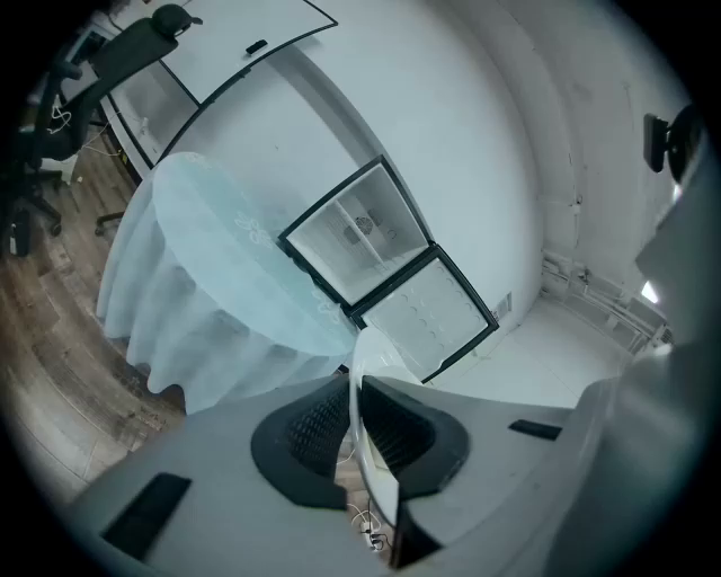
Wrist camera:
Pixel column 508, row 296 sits 1.682 meters from the camera.
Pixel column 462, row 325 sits 0.581 meters from the camera.
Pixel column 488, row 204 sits 1.161 meters from the camera.
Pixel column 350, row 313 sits 0.671 meters from the camera.
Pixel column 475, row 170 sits 1.024 meters from the camera.
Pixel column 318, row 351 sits 0.368 meters from the camera.
